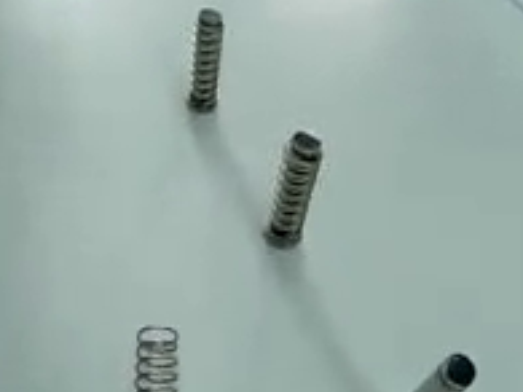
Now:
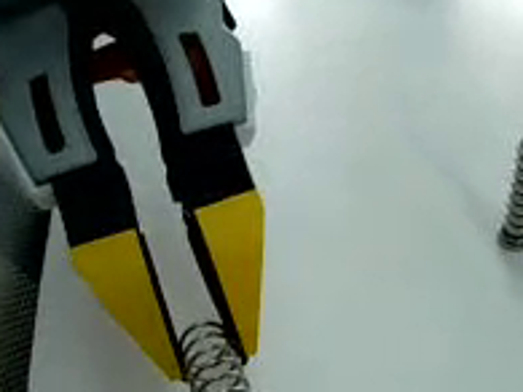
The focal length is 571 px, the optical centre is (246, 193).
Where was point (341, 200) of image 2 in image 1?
[68, 77]
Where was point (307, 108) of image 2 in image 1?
[54, 4]
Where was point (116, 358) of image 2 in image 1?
out of view
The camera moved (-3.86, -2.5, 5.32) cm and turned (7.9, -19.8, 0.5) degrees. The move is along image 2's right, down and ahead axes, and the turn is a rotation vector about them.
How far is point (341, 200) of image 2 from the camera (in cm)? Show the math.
Match in image 1: (68, 77)
Lens distortion: too large to triangulate
Depth by eye ~ 28.8 cm
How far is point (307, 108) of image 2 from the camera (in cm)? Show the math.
Match in image 1: (54, 4)
Lens distortion: too large to triangulate
Depth by eye ~ 35.8 cm
